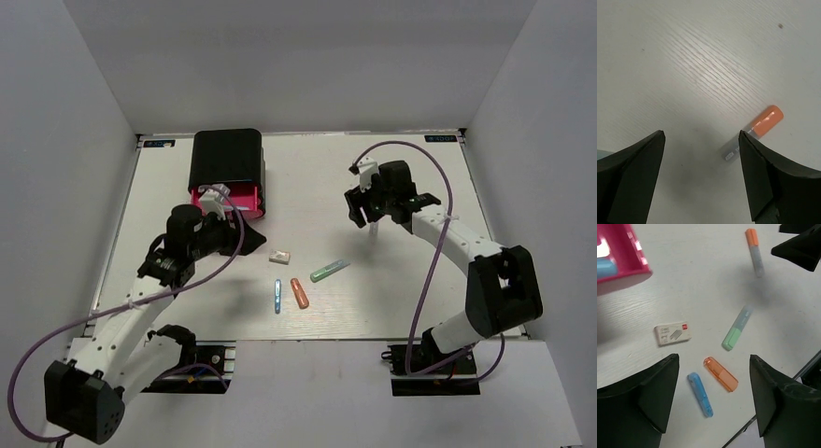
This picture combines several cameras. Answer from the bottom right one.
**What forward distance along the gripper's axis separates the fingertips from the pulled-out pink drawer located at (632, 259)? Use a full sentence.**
Along the tool axis, the pulled-out pink drawer located at (632, 259) sits beyond the tool tip by 6.4 cm.

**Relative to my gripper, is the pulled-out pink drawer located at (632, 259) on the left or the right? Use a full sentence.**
Relative to my fingers, the pulled-out pink drawer located at (632, 259) is on my left.

